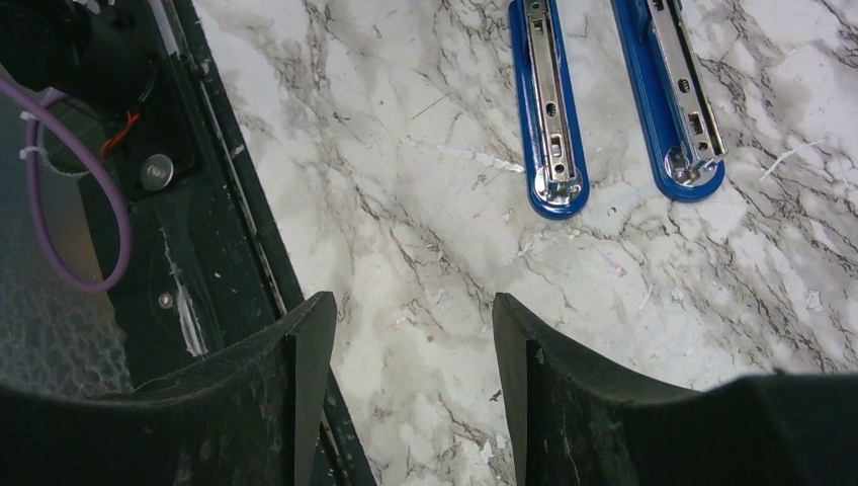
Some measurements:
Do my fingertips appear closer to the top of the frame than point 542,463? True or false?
true

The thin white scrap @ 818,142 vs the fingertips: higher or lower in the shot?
higher

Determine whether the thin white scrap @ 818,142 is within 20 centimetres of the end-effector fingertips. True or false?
false

